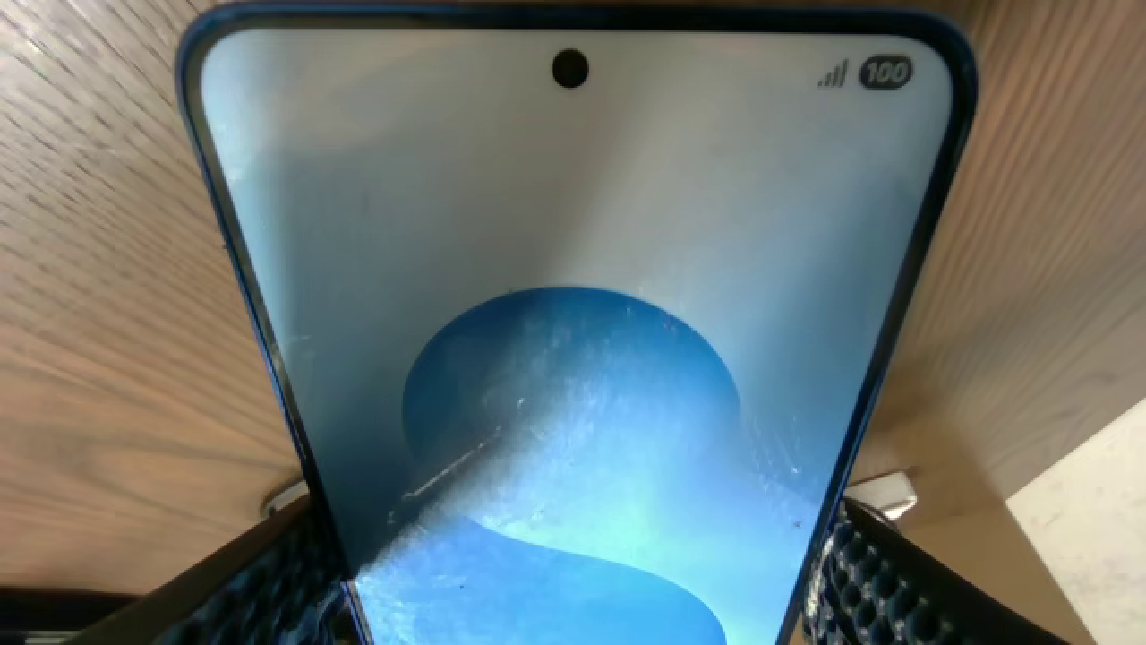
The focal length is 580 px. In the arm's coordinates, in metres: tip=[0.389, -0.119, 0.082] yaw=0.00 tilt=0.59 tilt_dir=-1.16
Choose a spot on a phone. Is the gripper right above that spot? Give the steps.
Phone: at (579, 208)
Where the gripper would land: (571, 529)
Error right in the image ≈ 0.005 m
Error up in the image ≈ 0.053 m
Image right, in the arm's axes = (cos(yaw), sin(yaw)) = (cos(0.00), sin(0.00)) = (1.000, 0.000)
Image up, in the arm's axes = (-sin(yaw), cos(yaw)) = (0.000, 1.000)
Move = error right × image right + error up × image up = 0.005 × (1.000, 0.000) + 0.053 × (0.000, 1.000) = (0.005, 0.053) m
Goal = tip + move = (0.389, -0.119) + (0.005, 0.053) = (0.394, -0.066) m
Distance to move = √(0.005² + 0.053²) = 0.053 m
Lined up (within 0.02 m)? 0.053 ≥ 0.02, so no
